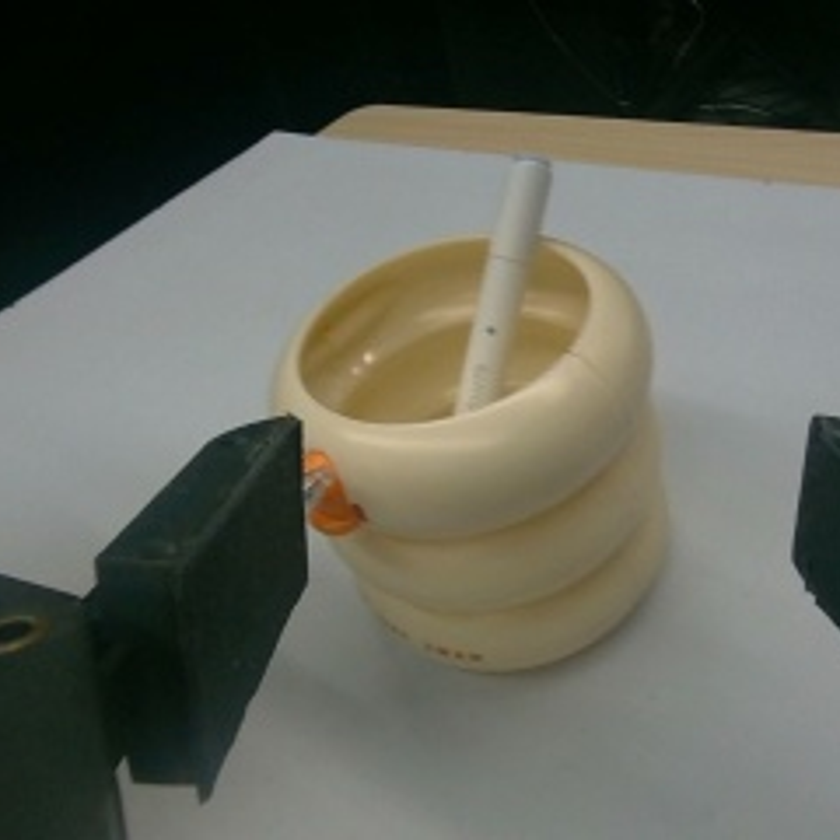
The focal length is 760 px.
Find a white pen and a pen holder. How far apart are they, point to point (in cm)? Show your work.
White pen: pixel (523, 215), depth ~ 20.0 cm
Pen holder: pixel (502, 547), depth ~ 18.2 cm
Gap in the image plane ~ 8.5 cm
Depth gap = 20.0 - 18.2 = 1.8 cm
Distance = sqrt(gap in the image plane**2 + depth gap**2) = sqrt(8.5**2 + 1.8**2) = 8.7 cm
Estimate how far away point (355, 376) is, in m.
0.233
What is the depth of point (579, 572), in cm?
19.3
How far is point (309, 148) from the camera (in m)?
0.557
